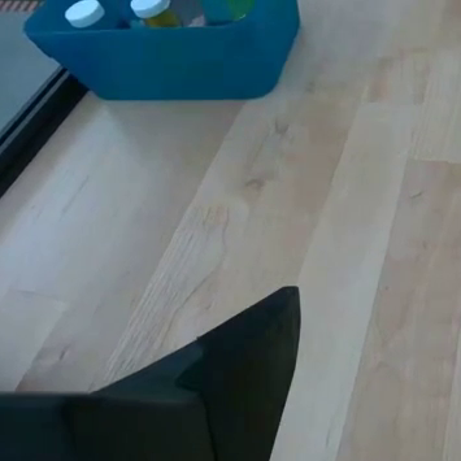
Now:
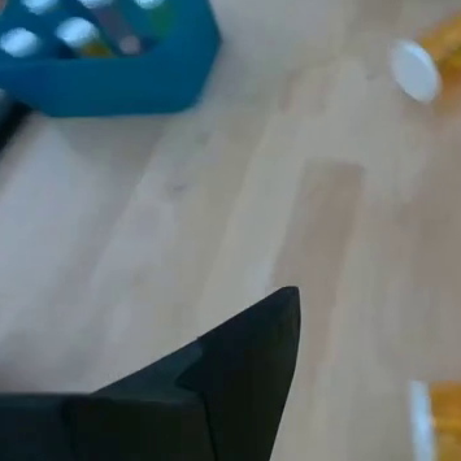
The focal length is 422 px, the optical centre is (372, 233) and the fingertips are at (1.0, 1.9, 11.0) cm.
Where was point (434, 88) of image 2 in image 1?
out of view
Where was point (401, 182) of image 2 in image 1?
out of view
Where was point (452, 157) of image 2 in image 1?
out of view
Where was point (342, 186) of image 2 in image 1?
[454, 188]
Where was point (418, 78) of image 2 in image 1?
out of view
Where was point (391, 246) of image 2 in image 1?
out of view
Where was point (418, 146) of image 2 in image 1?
out of view
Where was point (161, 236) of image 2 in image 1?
[234, 239]
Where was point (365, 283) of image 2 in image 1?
out of view
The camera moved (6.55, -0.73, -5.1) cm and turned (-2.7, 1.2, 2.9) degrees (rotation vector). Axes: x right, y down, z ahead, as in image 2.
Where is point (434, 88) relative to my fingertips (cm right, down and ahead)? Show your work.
Same point in image 1: out of view, so can't triangulate
Depth ≈ 31.4 cm
Right of the camera = (x - centre x) × depth / focal length = (434 - 372) × 31.4 / 422 = 4.6 cm
Down from the camera = (y - centre y) × depth / focal length = (88 - 233) × 31.4 / 422 = -10.8 cm
Offset = (right, down, depth) - fingertips = (4.6, -10.8, 31.4) - (1.0, 1.9, 11.0) = (3.6, -12.7, 20.4) cm
Between the fingers? no
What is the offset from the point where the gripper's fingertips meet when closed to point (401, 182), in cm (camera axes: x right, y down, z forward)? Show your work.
Same point in image 1: out of view, so can't triangulate
Depth ≈ 30.4 cm
Right of the camera = (x - centre x) × depth / focal length = (401 - 372) × 30.4 / 422 = 2.1 cm
Down from the camera = (y - centre y) × depth / focal length = (182 - 233) × 30.4 / 422 = -3.7 cm
Offset = (right, down, depth) - fingertips = (2.1, -3.7, 30.4) - (1.0, 1.9, 11.0) = (1.1, -5.6, 19.4) cm
Between the fingers? no
